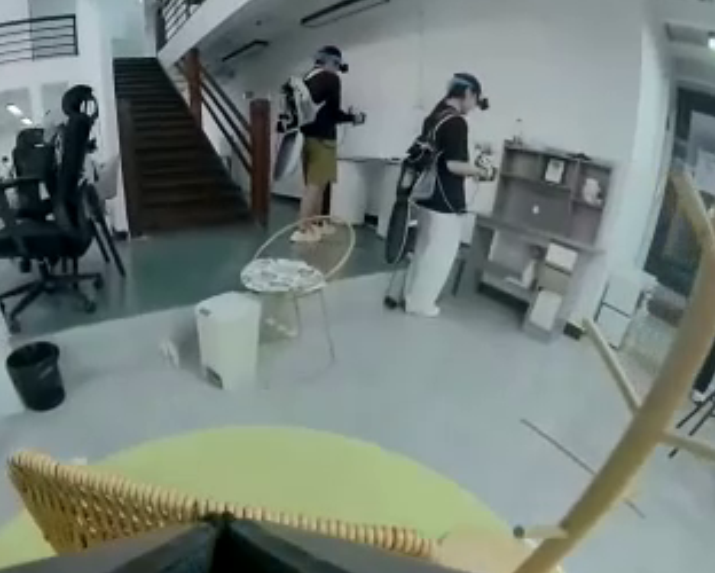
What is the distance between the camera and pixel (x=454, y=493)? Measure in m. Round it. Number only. 0.37
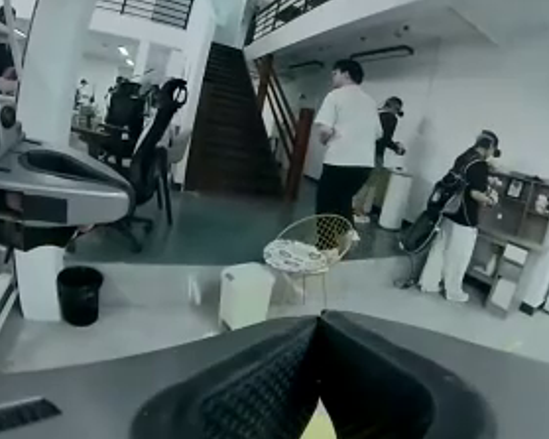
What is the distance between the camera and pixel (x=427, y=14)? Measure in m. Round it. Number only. 2.41
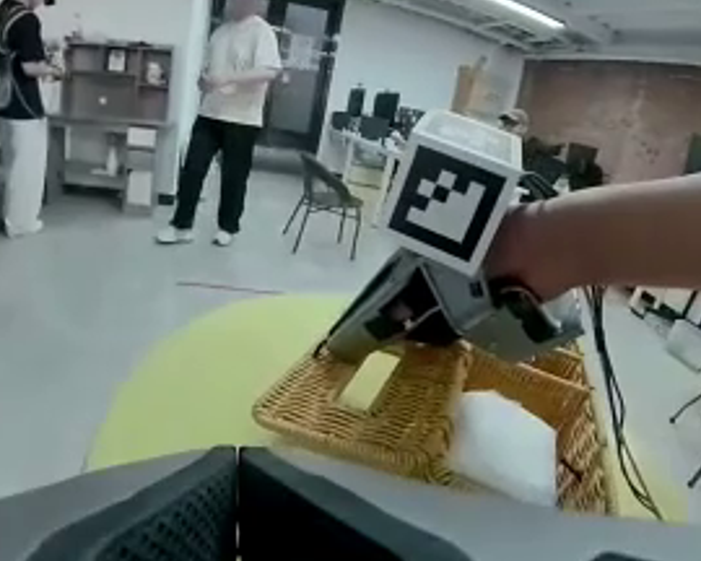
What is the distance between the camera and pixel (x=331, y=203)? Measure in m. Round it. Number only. 2.67
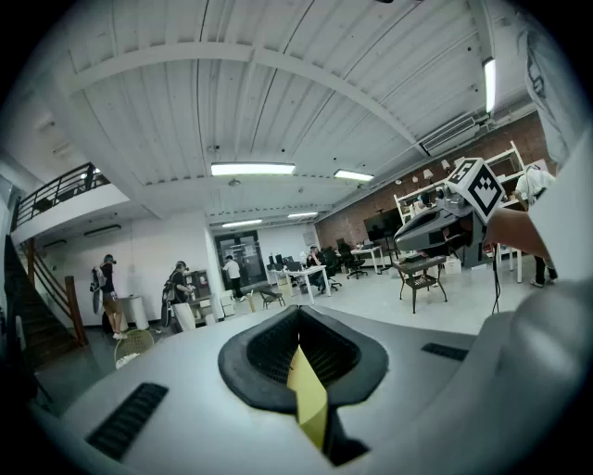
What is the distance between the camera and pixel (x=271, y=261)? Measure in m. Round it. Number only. 4.96
